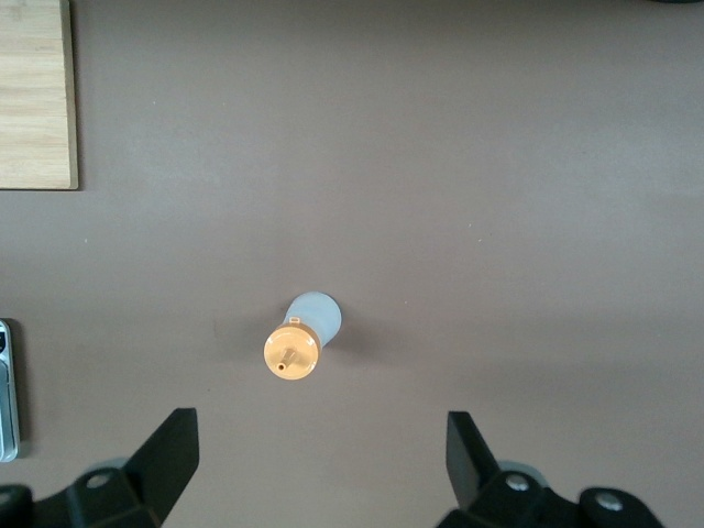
| the bottle near (299, 341) ↔ the spot at pixel (59, 465) distance | 18.6 inches. |
| the bottle near (299, 341) depth from viewpoint | 16.0 inches. |
| the spot at pixel (494, 95) camera range | 20.6 inches. |
| depth to the spot at pixel (645, 182) | 20.6 inches. |
| the spot at pixel (59, 465) camera depth | 23.8 inches. |
| the spot at pixel (284, 446) depth (from camera) | 23.0 inches. |
